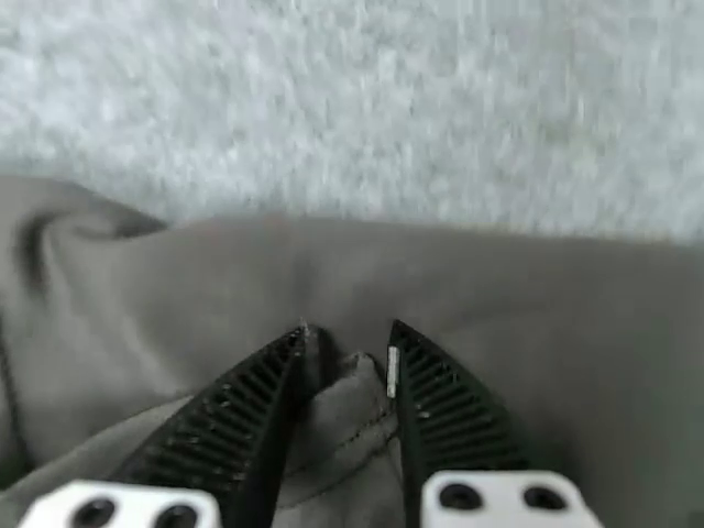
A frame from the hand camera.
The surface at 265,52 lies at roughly five inches from the camera.
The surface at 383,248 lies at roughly five inches from the camera.
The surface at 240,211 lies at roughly five inches from the camera.
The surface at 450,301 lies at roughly five inches from the camera.
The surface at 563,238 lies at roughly five inches from the camera.
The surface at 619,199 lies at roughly five inches from the camera.
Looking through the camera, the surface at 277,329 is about five inches away.
